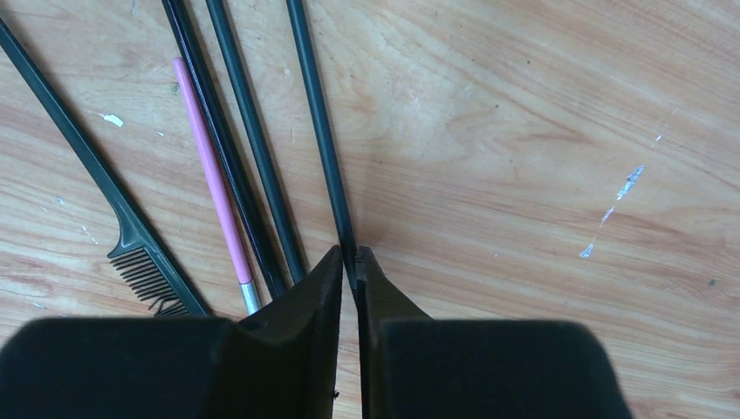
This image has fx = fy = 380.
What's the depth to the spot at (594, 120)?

The picture puts the spot at (594, 120) at a depth of 13.5 cm.

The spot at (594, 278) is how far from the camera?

In camera coordinates, the spot at (594, 278) has a depth of 16.4 cm.

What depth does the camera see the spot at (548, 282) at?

Along the camera's viewing axis, the spot at (548, 282) is 16.4 cm out.

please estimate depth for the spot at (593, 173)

The distance between the lens and the spot at (593, 173) is 14.3 cm.

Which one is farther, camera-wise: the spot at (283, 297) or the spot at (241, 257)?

Between the spot at (241, 257) and the spot at (283, 297), the one that lies farther from the camera is the spot at (241, 257).

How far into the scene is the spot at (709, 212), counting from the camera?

The spot at (709, 212) appears at a camera distance of 15.2 cm.

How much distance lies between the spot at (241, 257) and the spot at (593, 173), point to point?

The distance of the spot at (241, 257) from the spot at (593, 173) is about 14.1 cm.

